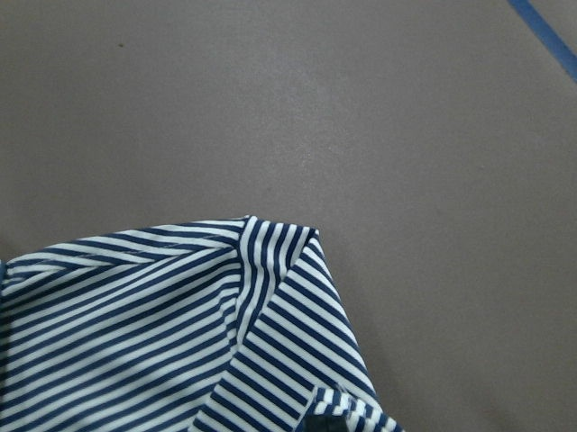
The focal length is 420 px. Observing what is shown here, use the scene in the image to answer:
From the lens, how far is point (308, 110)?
0.226 m

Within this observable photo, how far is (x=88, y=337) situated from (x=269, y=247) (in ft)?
0.299

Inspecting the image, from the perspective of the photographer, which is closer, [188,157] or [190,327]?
[190,327]

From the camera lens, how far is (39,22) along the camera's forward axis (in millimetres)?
255

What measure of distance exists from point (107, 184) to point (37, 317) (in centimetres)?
7.2

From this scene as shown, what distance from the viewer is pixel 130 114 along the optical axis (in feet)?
0.758

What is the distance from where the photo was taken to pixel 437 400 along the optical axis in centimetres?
17.8

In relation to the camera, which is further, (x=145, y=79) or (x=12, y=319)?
(x=145, y=79)

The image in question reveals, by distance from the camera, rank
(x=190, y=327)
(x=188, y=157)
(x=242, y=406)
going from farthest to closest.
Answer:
(x=188, y=157) → (x=190, y=327) → (x=242, y=406)

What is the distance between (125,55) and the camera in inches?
9.59

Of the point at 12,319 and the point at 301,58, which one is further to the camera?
the point at 301,58

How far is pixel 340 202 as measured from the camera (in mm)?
208

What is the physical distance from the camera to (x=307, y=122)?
0.732ft

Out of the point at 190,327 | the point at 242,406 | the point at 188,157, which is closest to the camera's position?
the point at 242,406

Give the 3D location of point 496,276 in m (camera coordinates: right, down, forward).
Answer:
(0.096, 0.029, 0.193)

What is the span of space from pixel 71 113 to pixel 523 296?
0.251 metres

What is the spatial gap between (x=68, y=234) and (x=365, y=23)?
0.199 m

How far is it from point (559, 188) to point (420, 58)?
9.9cm

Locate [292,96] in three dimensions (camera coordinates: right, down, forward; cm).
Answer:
(0.2, -6.5, 22.9)

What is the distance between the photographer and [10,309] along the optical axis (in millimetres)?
196

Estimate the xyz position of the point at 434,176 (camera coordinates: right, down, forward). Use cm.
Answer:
(7.3, -1.9, 21.0)

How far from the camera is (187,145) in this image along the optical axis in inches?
8.78

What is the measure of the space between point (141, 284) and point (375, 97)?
15.3cm
